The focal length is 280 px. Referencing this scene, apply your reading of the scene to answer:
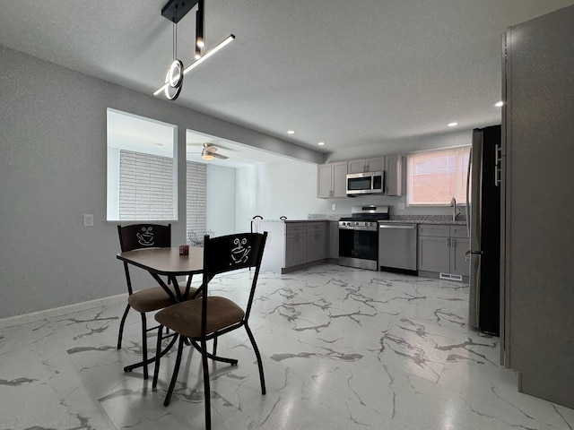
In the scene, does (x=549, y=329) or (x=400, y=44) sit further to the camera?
(x=400, y=44)

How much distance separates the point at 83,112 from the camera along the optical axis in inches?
115

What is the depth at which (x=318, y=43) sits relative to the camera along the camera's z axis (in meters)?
2.37

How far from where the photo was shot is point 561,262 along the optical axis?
1475mm

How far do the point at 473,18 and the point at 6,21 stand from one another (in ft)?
11.4

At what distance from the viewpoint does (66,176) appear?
282 centimetres

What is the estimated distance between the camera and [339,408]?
4.82ft

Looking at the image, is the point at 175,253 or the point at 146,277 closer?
the point at 175,253

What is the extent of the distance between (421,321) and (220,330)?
2088mm

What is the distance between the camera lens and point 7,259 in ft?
8.18

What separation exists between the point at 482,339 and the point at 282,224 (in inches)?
125

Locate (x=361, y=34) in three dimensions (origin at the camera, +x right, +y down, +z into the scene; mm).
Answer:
(598, -1444, 2240)

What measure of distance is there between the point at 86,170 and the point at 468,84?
4.19 metres

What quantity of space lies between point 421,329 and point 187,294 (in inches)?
79.8

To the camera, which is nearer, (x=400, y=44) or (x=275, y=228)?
(x=400, y=44)

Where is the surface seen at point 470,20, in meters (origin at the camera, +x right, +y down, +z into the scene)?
(1.35, -1.43, 2.06)

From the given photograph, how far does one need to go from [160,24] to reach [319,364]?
2752 millimetres

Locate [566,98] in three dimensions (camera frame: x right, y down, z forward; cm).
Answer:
(146, -61, 146)

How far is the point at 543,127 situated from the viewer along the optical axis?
152 cm

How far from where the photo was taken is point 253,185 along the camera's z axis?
7.88 metres

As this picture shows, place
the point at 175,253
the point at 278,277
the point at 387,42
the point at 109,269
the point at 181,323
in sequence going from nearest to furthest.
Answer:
1. the point at 181,323
2. the point at 175,253
3. the point at 387,42
4. the point at 109,269
5. the point at 278,277

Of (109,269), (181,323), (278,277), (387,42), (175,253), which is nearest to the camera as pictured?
(181,323)

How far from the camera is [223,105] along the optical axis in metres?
3.72
